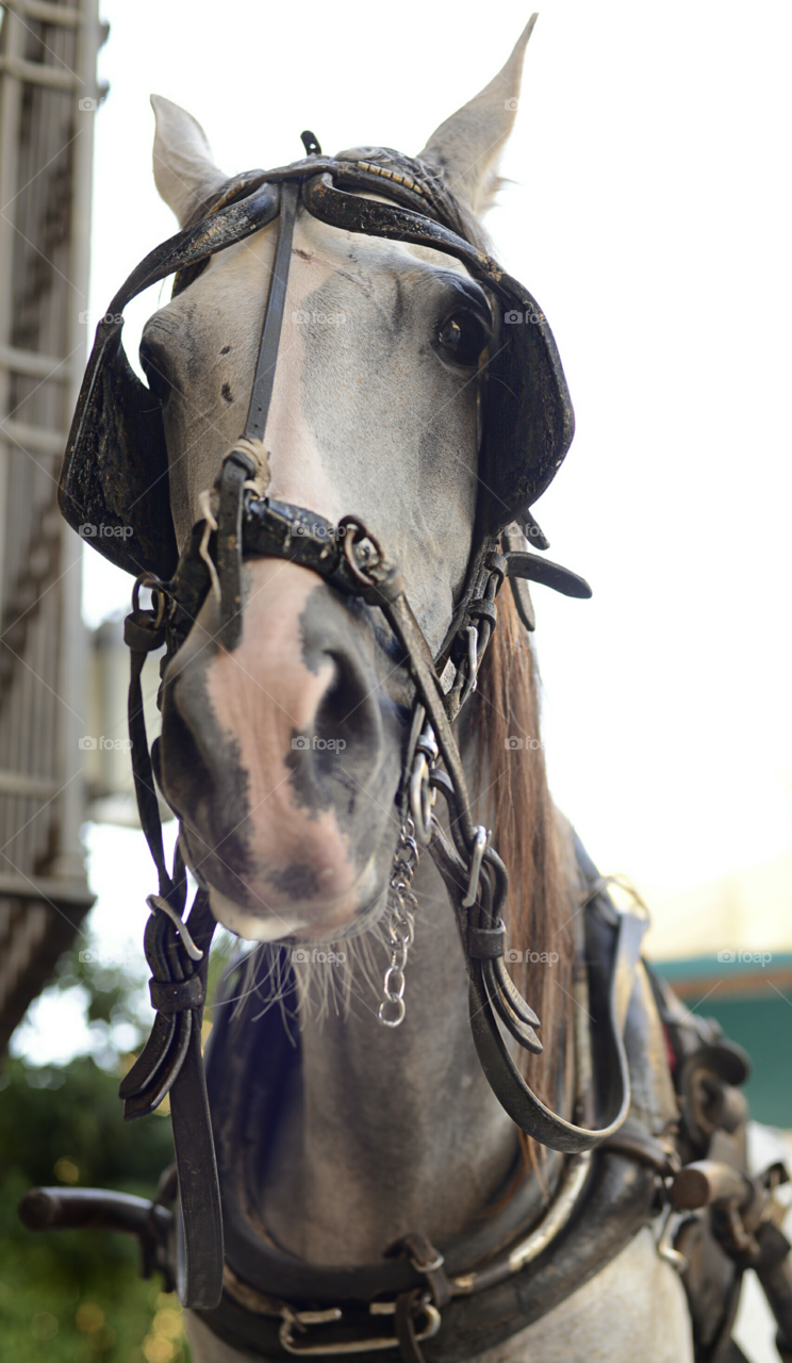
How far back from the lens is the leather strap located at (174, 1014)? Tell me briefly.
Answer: 957 mm or so.
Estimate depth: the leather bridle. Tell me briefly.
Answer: Depth: 882 mm.
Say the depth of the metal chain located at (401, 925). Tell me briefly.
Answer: I'd say 1043 mm.
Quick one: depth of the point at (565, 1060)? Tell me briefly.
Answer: It's roughly 1156 mm from the lens.
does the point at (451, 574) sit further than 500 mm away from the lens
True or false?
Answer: true
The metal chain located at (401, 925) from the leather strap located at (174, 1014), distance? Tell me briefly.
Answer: 178 mm
